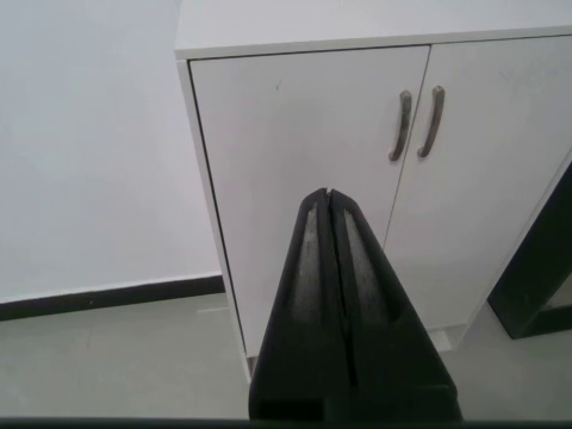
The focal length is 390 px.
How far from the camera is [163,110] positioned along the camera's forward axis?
680 millimetres

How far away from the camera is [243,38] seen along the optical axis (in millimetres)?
360

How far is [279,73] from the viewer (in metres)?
0.38

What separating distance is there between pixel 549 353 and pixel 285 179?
86.6 centimetres

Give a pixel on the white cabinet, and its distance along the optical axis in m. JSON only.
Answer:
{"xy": [393, 155], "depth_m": 0.463}

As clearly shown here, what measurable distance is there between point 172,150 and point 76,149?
0.535 feet

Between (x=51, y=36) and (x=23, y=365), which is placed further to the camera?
(x=23, y=365)

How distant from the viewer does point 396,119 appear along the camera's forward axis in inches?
17.22

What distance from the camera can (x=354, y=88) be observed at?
0.40 m

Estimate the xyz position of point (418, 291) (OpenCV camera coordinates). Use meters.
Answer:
(0.240, 0.138, 0.704)

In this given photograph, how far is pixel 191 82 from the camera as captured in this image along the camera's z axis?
36.4 cm

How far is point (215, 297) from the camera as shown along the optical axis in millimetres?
1021

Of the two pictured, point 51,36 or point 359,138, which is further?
point 51,36

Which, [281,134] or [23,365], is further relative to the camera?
[23,365]

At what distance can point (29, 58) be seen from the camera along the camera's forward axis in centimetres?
60.2

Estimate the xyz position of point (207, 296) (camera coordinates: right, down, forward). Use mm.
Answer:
(-202, 210, 1024)

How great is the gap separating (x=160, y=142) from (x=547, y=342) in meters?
1.00

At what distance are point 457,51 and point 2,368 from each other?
3.589ft
